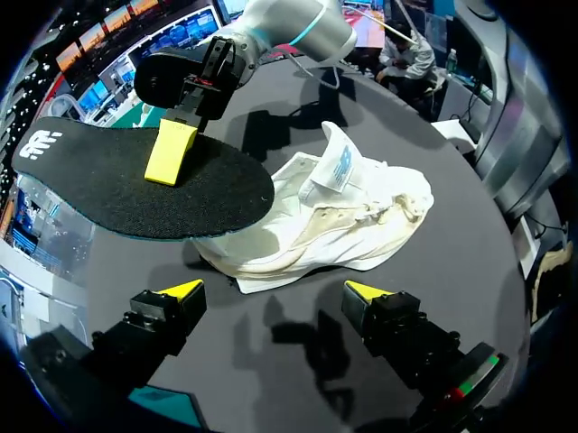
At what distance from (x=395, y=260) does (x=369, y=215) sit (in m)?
0.104

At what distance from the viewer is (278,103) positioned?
0.436 m

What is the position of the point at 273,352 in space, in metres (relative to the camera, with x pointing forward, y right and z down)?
(0.186, -0.012, 0.162)

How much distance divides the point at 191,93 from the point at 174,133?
46mm

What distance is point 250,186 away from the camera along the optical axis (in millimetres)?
133

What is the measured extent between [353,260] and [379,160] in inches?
7.58

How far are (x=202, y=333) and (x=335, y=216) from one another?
228 millimetres

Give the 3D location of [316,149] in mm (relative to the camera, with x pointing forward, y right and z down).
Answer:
(325, 60, -120)

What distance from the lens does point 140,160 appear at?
0.312ft

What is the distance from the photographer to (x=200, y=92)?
11.7 centimetres

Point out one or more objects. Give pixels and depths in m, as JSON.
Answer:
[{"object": "shoe", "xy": [324, 226], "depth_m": 0.149}]

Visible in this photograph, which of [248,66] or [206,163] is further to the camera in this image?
[248,66]

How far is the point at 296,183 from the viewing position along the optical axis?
188 millimetres

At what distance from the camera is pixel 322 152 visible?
0.320 metres

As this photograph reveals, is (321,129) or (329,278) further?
(321,129)

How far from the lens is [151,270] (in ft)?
0.888

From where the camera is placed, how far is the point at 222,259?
0.157 m

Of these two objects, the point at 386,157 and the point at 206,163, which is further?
the point at 386,157
